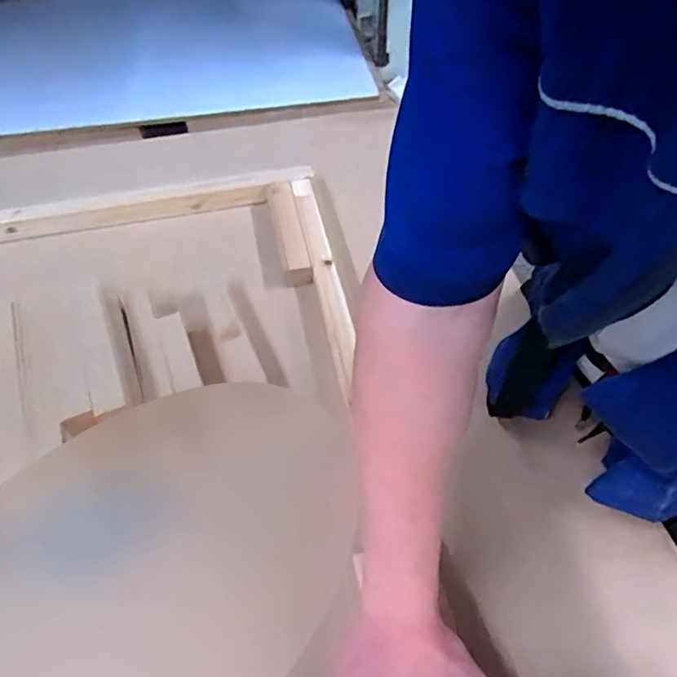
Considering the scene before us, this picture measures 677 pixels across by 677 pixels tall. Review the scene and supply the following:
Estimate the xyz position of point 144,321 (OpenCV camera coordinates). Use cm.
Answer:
(-23.3, -2.0, 63.6)

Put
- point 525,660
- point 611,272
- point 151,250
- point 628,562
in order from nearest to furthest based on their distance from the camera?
point 611,272 → point 525,660 → point 628,562 → point 151,250

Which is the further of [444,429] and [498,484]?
[498,484]

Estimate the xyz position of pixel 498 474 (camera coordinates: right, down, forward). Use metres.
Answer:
(0.168, 0.142, 0.553)

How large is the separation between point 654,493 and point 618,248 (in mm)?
262

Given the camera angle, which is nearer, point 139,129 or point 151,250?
point 151,250

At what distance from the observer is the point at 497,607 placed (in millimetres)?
475

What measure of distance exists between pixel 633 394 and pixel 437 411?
0.114 metres

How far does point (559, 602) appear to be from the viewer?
0.484 meters

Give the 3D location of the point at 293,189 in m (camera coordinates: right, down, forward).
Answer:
(-0.069, -0.226, 0.802)

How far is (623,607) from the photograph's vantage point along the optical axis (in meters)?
0.480

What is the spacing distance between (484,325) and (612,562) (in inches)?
13.00

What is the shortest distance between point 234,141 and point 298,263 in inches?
14.67

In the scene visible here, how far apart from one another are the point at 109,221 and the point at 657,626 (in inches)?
32.21

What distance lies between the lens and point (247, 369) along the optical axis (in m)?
0.607

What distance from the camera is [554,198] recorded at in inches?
9.81

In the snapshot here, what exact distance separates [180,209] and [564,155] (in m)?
0.674

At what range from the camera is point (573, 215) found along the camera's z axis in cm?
25.0

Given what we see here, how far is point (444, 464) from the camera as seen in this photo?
356 mm

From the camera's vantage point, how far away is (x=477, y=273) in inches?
11.66

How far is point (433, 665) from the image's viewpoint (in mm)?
372

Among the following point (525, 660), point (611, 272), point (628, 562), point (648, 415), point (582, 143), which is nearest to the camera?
point (582, 143)

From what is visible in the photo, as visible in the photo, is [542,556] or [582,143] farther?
[542,556]
